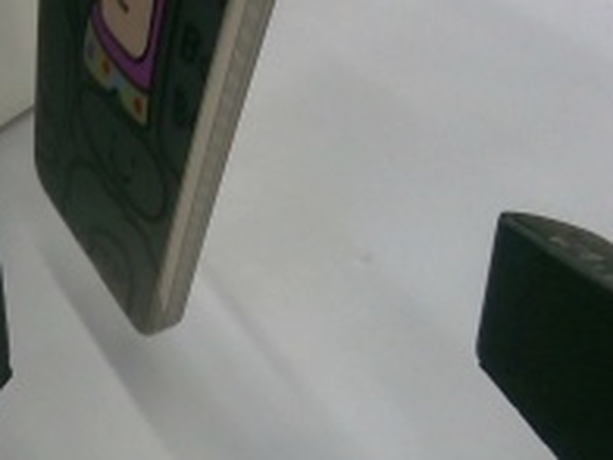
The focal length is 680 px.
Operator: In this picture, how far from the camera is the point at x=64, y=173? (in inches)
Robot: 7.5 inches
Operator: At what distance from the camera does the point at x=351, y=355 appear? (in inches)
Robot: 9.0 inches
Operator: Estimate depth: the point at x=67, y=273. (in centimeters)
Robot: 26.4 centimeters
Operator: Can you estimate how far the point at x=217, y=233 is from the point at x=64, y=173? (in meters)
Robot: 0.087 meters
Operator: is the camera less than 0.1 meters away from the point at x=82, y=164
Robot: no
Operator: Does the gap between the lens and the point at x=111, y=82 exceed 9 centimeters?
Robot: yes
